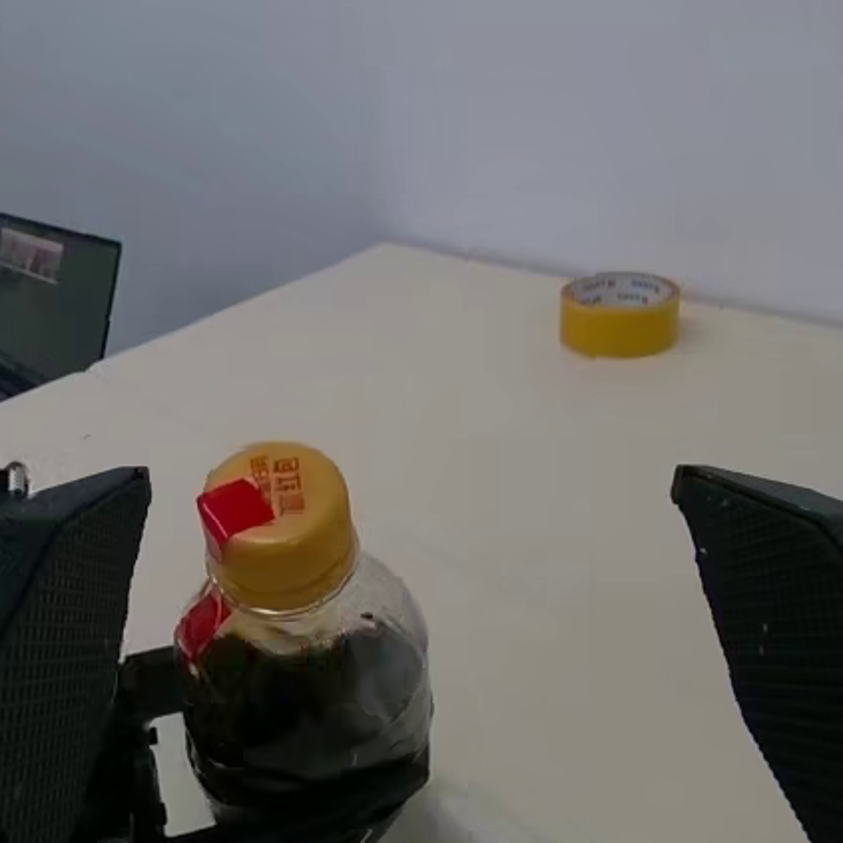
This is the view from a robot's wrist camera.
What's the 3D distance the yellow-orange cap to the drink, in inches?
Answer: 2.0 inches
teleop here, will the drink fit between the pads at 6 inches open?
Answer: yes
